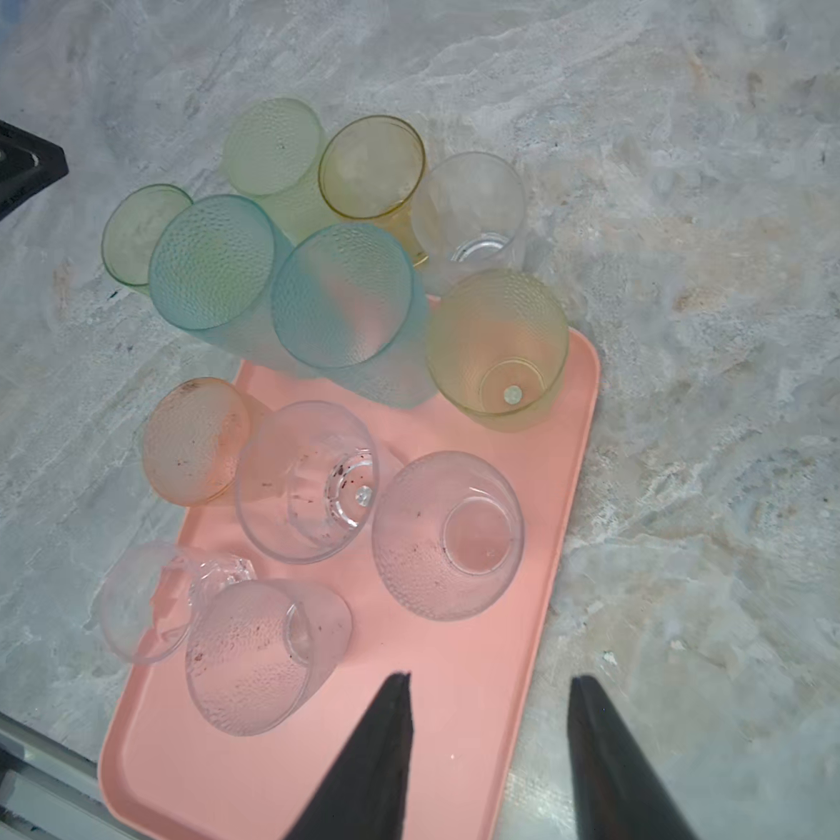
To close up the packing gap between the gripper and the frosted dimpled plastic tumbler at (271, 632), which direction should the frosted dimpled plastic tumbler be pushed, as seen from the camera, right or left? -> Right.
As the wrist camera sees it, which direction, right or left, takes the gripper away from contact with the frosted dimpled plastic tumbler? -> Right.
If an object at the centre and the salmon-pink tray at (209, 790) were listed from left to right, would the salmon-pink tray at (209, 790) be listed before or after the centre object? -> Before.
